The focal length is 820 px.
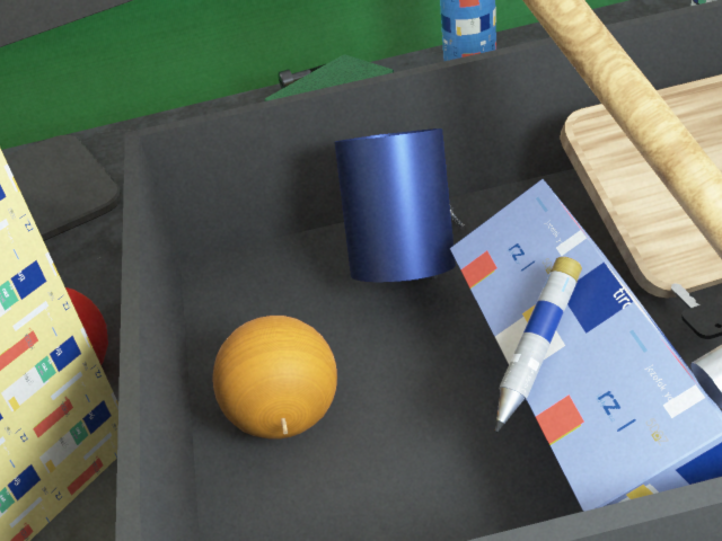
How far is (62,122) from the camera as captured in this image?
104.3 centimetres

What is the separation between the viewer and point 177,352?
0.541 metres

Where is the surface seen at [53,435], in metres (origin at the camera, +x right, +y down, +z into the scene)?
(-0.178, 0.096, 0.469)

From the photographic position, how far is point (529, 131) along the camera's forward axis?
665mm

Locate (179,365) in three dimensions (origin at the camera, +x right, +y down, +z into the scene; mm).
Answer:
(-119, 63, 537)

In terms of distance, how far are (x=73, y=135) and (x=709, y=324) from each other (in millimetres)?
654

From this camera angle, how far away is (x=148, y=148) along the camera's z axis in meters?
0.602

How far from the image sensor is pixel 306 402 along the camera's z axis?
474 mm

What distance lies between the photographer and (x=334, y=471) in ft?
1.602

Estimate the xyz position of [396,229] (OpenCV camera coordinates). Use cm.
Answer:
(2.3, -2.7, 53.3)

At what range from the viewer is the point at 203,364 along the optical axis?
57.1cm

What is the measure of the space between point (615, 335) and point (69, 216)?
0.505 m

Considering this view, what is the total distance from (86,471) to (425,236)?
10.21 inches

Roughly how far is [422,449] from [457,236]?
0.680 ft

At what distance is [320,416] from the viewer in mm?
493

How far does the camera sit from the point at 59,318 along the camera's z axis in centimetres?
44.7

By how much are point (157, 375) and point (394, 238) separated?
6.96 inches
